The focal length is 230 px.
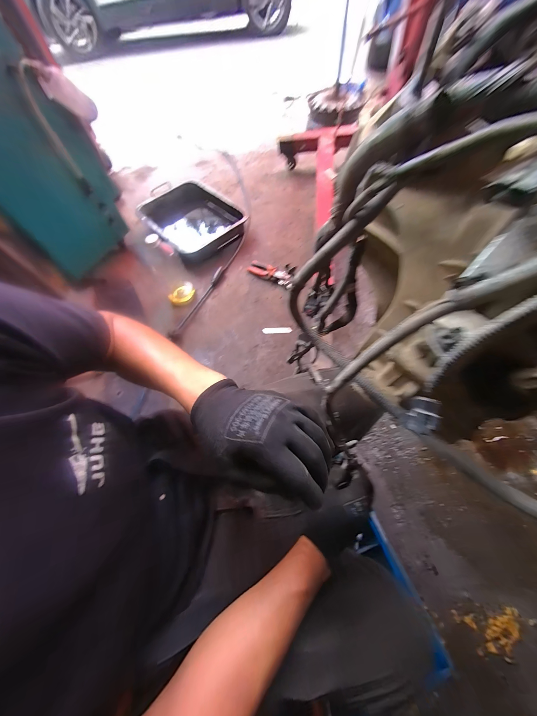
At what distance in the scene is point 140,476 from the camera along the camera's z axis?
289 millimetres

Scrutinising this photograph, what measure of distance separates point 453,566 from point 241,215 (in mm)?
1422

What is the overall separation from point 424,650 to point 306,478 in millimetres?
426

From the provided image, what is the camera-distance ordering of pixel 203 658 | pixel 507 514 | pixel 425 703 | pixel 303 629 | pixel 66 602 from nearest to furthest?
pixel 66 602 → pixel 203 658 → pixel 303 629 → pixel 425 703 → pixel 507 514

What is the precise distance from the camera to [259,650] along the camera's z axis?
0.854 feet

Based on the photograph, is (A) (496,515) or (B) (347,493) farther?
(A) (496,515)

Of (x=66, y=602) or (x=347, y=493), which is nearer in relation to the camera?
(x=66, y=602)

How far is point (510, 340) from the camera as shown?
0.217m

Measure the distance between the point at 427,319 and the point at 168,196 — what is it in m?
1.448

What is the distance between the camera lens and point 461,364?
0.246 meters

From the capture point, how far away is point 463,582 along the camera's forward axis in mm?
559

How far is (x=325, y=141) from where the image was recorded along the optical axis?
1285 millimetres

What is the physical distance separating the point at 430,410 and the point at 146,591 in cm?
34.2

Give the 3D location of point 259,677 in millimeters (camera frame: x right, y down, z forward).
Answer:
(-9, 338, 247)

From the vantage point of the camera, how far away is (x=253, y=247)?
1.143 m

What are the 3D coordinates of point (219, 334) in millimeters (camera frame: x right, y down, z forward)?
(-192, -93, 918)

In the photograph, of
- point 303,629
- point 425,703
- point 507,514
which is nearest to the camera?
point 303,629

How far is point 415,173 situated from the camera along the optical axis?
0.152 metres

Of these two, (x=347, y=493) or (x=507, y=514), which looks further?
(x=507, y=514)

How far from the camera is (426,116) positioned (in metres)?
0.174

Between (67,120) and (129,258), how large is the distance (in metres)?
0.519

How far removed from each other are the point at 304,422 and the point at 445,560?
0.695 metres

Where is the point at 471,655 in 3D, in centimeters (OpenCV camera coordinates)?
(44.5, 65.4, 51.3)
